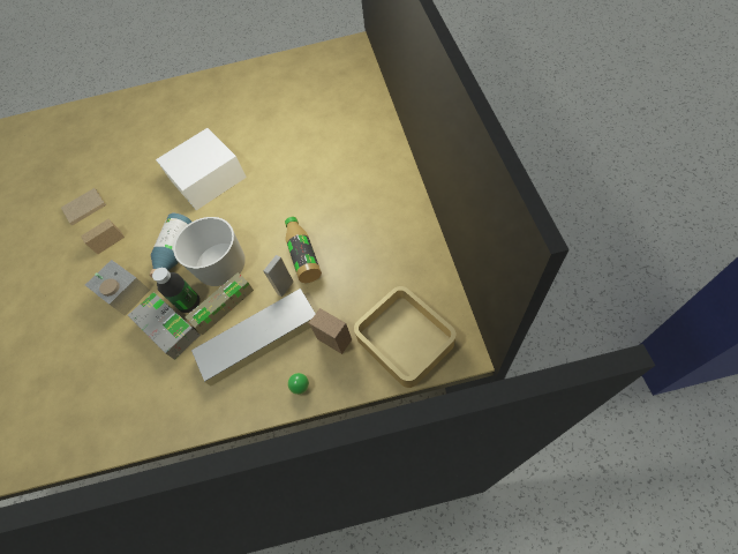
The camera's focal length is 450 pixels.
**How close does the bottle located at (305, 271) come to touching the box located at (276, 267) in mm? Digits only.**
13

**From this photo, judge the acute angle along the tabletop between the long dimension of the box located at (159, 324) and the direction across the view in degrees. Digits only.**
40

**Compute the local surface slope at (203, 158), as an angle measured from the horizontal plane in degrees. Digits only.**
0

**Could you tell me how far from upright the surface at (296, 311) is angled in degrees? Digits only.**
90

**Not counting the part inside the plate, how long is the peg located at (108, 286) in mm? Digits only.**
10

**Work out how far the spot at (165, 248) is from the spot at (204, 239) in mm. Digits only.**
85

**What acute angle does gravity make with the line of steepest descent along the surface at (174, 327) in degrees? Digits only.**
90

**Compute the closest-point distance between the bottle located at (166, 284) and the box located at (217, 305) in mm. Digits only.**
27

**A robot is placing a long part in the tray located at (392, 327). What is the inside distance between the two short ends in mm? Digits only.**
142

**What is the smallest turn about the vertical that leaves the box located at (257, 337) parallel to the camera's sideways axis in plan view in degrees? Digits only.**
31

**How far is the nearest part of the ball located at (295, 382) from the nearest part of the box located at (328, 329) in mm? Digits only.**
76

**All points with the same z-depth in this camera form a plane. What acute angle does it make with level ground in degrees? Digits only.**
30

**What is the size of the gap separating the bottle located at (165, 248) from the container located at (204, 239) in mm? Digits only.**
30

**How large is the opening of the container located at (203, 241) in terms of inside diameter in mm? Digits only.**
124

